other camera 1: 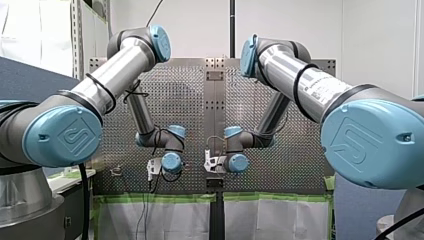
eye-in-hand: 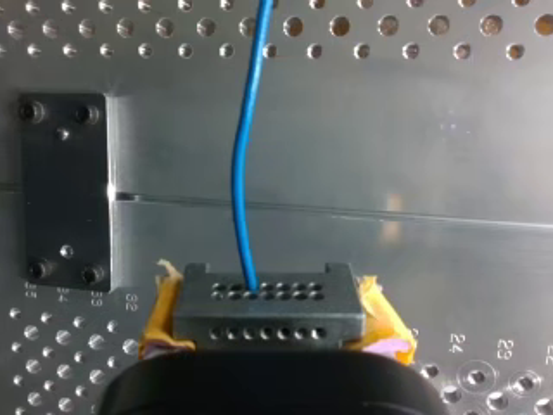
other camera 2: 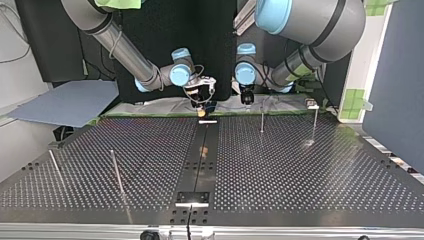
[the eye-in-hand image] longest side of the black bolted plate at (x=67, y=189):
98 mm.
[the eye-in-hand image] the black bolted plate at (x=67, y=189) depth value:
264 mm.
